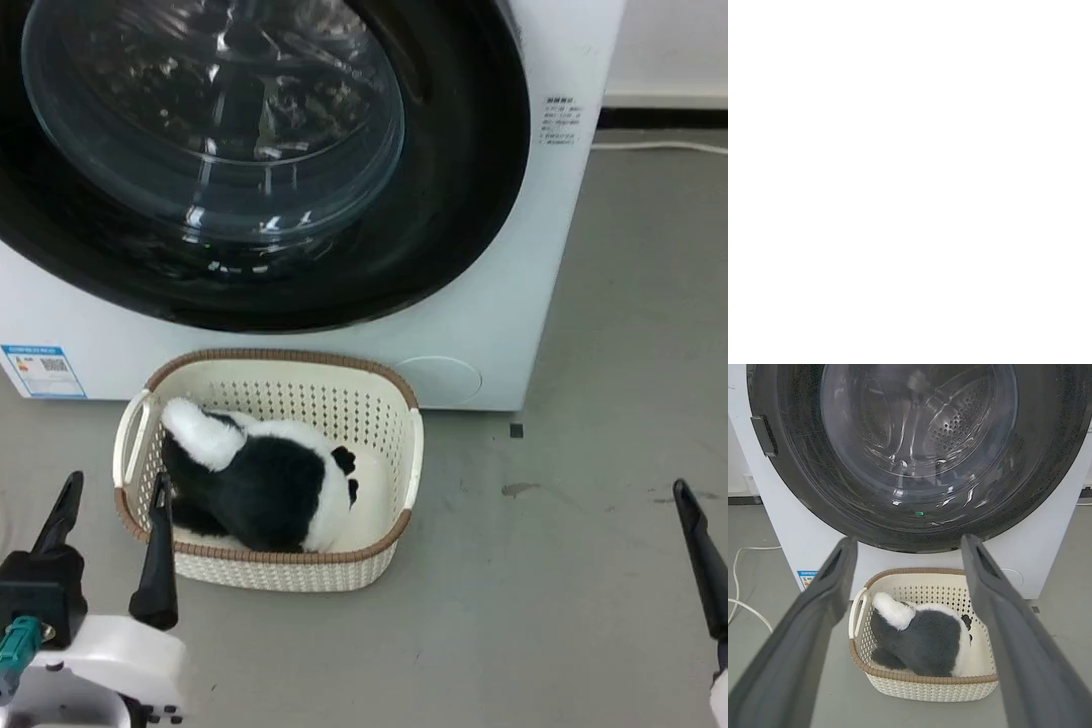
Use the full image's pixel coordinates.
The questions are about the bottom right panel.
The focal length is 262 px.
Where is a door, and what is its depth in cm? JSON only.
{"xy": [918, 422], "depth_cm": 44.3}
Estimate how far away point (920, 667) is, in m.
0.486
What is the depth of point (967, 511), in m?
0.450
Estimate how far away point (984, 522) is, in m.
0.453
